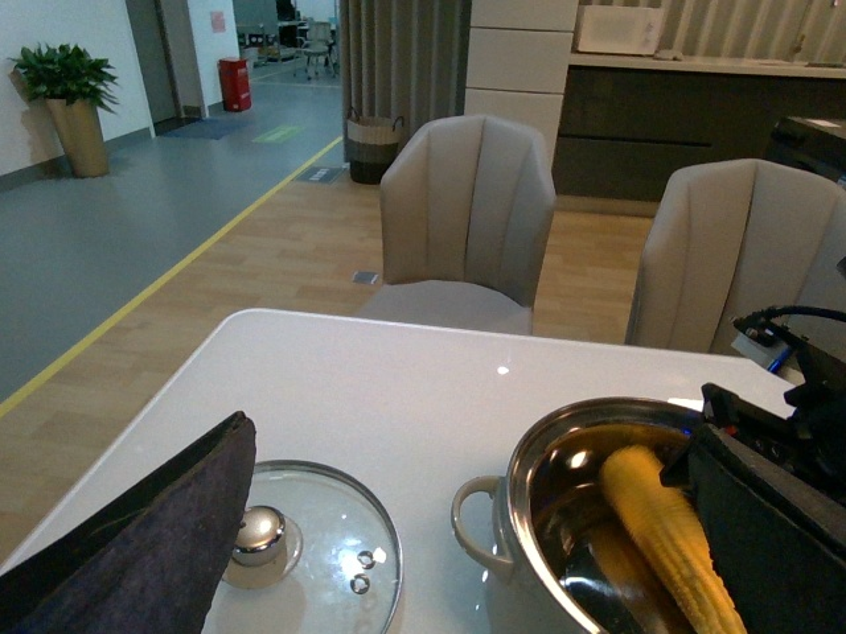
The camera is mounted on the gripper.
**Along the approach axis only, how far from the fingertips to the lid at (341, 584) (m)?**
Moving straight along its axis, the tool tip reaches the level of the lid at (341, 584) after 0.199 m.

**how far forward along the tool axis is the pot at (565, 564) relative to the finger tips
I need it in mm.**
The remaining forward travel before the fingers are even with the pot at (565, 564) is 187 mm.

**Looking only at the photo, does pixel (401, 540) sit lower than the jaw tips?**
Yes.

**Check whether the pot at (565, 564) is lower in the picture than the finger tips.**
Yes.

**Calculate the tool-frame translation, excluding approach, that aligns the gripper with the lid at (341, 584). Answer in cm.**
In gripper coordinates, pointing the fingers straight at the lid at (341, 584) calls for a shift of 7.6 cm left and 34.3 cm down.

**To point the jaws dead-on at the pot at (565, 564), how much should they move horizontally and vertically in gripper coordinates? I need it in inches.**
The in-plane displacement from the gripper axis to the pot at (565, 564) amounts to 4.1 in right and 11.8 in down.

